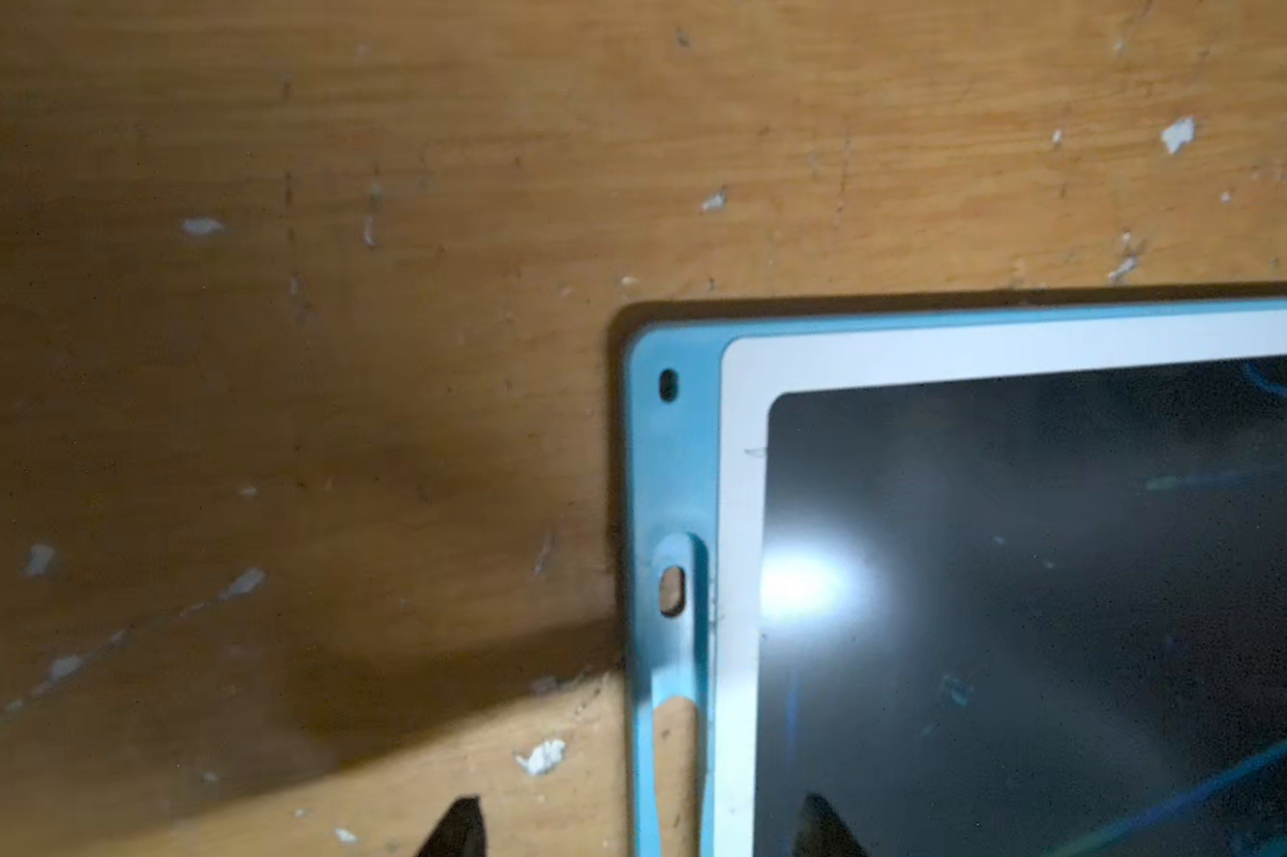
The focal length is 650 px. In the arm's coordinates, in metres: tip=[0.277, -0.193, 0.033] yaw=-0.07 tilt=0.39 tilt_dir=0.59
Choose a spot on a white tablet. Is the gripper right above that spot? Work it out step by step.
White tablet: at (1109, 570)
Going straight down, the gripper lands at: (584, 726)
Error right in the image ≈ 0.115 m
Error up in the image ≈ 0.016 m
Image right, in the arm's axes = (cos(yaw), sin(yaw)) = (cos(-0.07), sin(-0.07)) = (0.998, -0.070)
Image up, in the arm's axes = (-sin(yaw), cos(yaw)) = (0.070, 0.998)
Move = error right × image right + error up × image up = 0.115 × (0.998, -0.070) + 0.016 × (0.070, 0.998) = (0.116, 0.008) m
New position = tip + move = (0.277, -0.193) + (0.116, 0.008) = (0.393, -0.185) m
Distance to move = √(0.116² + 0.008²) = 0.116 m
Lined up (within 0.02 m)? 0.116 ≥ 0.02, so no
